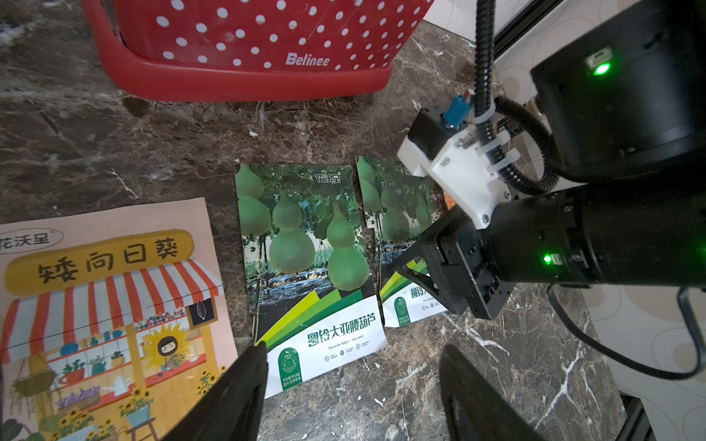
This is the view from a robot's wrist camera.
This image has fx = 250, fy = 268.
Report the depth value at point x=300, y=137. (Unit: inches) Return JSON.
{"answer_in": 10.1}

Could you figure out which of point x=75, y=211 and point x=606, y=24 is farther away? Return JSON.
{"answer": "point x=75, y=211"}

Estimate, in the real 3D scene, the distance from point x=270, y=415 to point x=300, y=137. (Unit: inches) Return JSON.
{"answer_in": 8.9}

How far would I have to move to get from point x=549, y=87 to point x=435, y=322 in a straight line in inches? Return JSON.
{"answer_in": 9.0}

